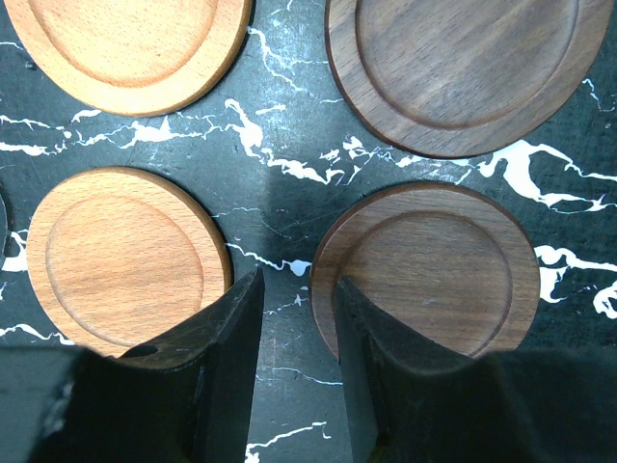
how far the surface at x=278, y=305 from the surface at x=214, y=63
9.8 centimetres.
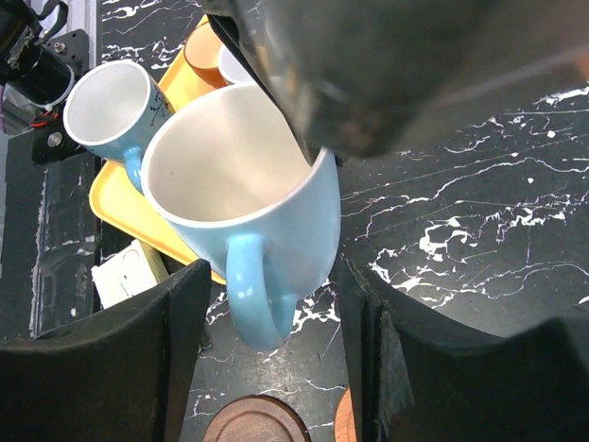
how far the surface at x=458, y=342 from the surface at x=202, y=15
51.3 centimetres.
